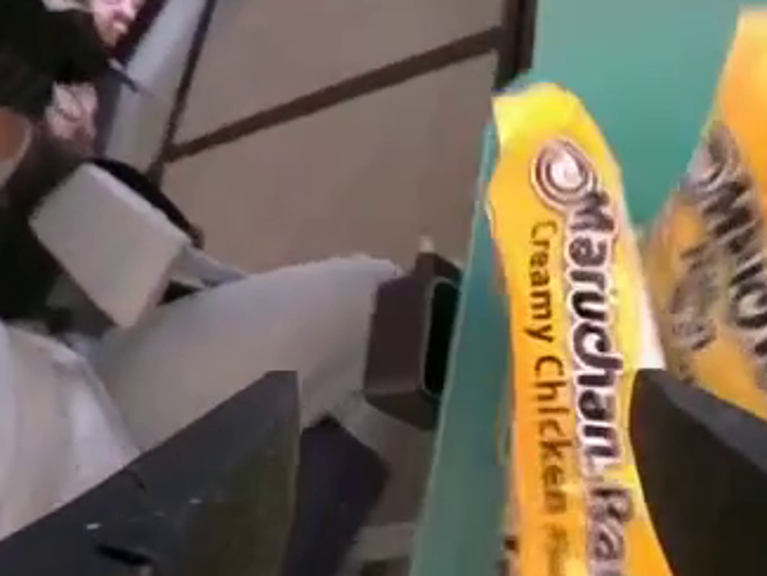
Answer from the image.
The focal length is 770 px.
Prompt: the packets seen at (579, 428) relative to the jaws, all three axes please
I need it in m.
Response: 0.018 meters right, 0.014 meters down, 0.021 meters forward

